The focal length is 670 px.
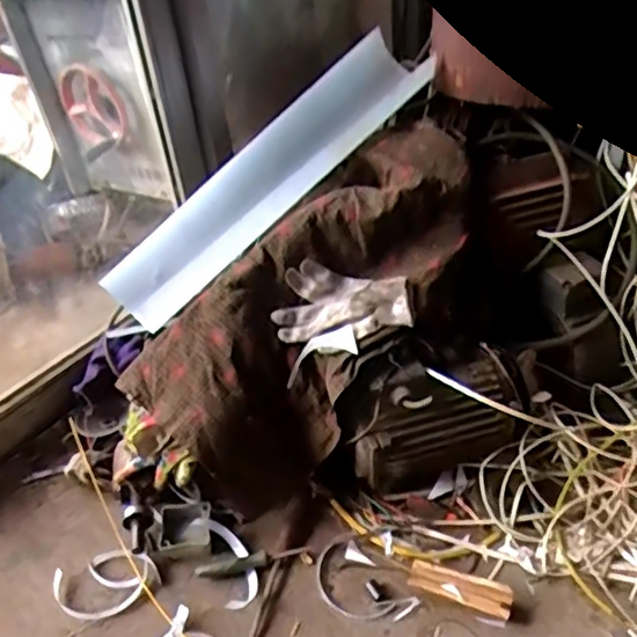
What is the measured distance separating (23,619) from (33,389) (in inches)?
14.21

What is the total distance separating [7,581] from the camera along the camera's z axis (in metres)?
0.950

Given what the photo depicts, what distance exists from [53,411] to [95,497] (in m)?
0.187

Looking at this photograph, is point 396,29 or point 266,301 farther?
point 396,29

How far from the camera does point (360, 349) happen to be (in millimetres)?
906

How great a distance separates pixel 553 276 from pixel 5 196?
35.90 inches

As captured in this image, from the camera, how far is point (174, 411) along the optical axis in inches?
35.33

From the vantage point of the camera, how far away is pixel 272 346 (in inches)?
36.96

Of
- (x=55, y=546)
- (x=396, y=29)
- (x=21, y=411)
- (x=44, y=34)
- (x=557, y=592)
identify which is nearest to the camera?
(x=557, y=592)

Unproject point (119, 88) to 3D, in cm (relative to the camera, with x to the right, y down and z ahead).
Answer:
(-36.8, -42.6, 125.2)

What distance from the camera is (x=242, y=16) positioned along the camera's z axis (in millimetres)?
1185

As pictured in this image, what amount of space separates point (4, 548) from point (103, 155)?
0.805 meters

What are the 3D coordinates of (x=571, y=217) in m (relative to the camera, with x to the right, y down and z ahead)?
(0.388, -0.155, 1.034)

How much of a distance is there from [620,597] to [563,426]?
0.238 m

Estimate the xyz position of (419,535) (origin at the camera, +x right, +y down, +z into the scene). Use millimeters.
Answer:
(143, 307, 954)

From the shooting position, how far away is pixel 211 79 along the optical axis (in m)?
1.123

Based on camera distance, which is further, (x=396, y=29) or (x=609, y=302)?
(x=396, y=29)

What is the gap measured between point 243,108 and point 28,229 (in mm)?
482

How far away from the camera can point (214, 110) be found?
1.160 meters

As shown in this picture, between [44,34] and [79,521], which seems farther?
[44,34]

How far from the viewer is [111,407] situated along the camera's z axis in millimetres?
1133

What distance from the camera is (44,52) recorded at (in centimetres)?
129.5

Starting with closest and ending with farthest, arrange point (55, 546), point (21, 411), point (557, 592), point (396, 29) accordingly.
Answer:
point (557, 592) → point (55, 546) → point (21, 411) → point (396, 29)
